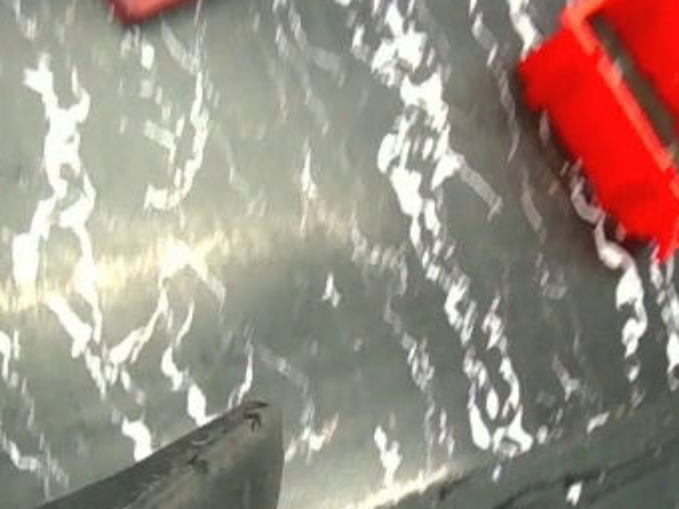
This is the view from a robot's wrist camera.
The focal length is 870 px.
Seen from the camera, the point at [145, 195] lies at a depth of 50.1 cm.
Seen from the camera, the point at [641, 277] lies at a depth of 61.2 cm.
Seen from the camera, the point at [13, 275] lies at a depth of 46.9 cm.
Seen from the camera, the point at [629, 433] lies at a depth of 58.1 cm.
Seen from the camera, the point at [277, 357] lies at a depth of 50.5 cm.
Seen from the camera, the point at [245, 311] lies at a depth of 50.5 cm.
